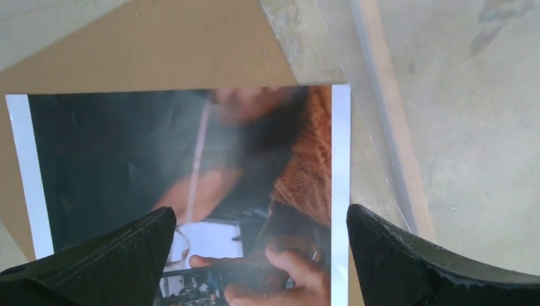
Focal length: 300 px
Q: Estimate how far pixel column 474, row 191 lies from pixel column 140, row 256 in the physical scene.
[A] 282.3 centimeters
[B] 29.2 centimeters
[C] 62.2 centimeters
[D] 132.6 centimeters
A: B
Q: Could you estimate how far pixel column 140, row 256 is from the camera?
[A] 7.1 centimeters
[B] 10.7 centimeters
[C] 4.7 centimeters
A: B
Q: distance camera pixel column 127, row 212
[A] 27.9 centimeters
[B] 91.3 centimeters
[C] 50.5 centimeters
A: A
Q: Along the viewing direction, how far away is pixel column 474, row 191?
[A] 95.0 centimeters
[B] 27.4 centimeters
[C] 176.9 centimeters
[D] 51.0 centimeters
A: B
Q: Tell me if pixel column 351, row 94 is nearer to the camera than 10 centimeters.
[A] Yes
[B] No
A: B
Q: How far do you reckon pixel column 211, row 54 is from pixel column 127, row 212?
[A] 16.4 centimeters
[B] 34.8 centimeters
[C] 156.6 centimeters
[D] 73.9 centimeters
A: A
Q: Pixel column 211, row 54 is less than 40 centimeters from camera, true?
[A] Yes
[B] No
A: A
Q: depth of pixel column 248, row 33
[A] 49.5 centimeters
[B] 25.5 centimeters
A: B
